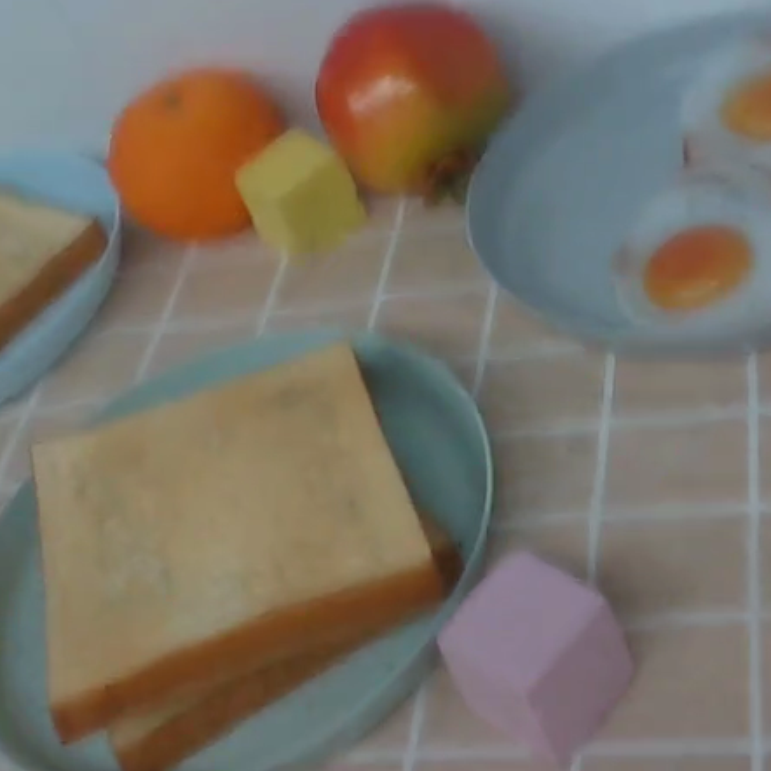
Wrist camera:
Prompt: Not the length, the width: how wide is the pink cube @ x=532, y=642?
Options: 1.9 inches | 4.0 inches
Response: 1.9 inches

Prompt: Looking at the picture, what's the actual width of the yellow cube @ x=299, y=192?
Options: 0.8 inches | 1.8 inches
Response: 1.8 inches

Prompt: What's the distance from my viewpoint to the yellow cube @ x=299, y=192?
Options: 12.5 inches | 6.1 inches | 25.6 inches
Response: 25.6 inches

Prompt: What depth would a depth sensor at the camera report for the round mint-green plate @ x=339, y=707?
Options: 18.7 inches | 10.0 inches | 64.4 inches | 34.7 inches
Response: 18.7 inches

